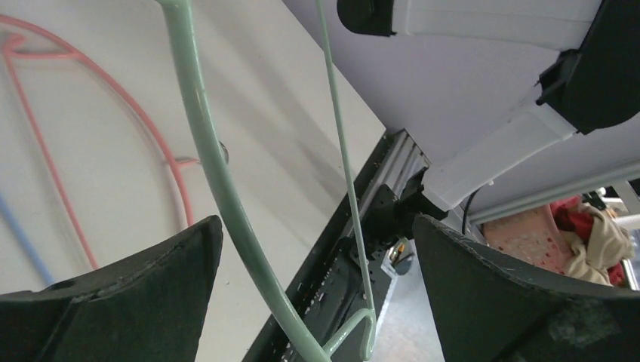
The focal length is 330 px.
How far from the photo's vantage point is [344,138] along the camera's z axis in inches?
24.24

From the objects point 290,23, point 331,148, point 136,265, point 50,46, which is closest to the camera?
point 136,265

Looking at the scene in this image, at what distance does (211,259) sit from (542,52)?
0.698 m

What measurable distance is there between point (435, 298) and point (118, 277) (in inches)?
4.11

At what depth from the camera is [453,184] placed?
1.450ft

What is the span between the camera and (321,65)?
68.9 cm

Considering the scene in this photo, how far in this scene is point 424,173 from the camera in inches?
19.22

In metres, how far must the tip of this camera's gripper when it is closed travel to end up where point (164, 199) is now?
0.295

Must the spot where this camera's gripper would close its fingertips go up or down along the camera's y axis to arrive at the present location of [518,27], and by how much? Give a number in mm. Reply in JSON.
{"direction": "up", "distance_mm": 166}

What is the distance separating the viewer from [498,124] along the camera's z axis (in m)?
0.392

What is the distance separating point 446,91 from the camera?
2.324 ft

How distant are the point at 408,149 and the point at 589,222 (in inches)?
16.58

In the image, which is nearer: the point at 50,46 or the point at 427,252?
the point at 427,252

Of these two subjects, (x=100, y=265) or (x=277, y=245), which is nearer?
(x=100, y=265)

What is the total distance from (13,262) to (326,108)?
0.508 metres

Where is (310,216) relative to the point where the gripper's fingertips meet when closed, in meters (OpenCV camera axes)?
(-0.016, 0.037, 0.365)

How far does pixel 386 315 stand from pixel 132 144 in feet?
1.473

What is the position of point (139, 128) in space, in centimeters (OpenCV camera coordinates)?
(-22.2, -6.5, 39.2)

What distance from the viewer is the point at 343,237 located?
541 millimetres

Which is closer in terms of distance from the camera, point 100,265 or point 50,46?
point 100,265

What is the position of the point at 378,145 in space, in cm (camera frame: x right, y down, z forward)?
(12.9, -8.2, 73.6)

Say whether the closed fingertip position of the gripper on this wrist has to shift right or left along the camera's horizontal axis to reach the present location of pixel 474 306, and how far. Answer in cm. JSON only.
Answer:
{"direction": "right", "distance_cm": 4.5}

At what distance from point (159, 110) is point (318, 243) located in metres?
0.294

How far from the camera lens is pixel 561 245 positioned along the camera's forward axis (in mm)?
743

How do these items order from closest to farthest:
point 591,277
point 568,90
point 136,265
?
point 136,265, point 568,90, point 591,277

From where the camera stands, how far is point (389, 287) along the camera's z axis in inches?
21.93

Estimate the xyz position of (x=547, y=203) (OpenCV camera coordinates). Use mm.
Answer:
(517, 48, 736)
